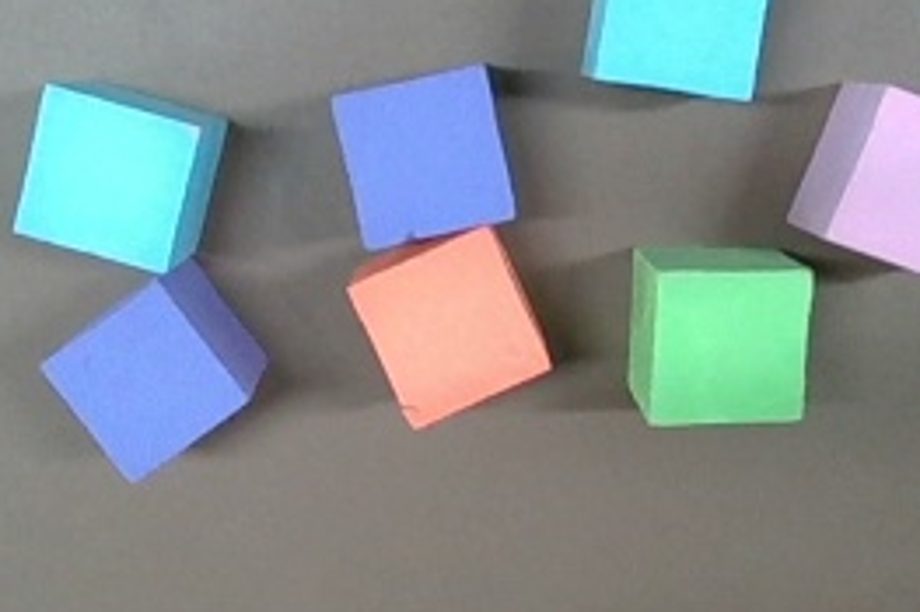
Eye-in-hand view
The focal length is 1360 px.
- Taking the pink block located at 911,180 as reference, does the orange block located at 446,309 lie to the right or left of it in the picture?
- left
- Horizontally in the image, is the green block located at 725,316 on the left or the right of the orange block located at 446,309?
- right
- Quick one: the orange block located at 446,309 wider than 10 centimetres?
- no
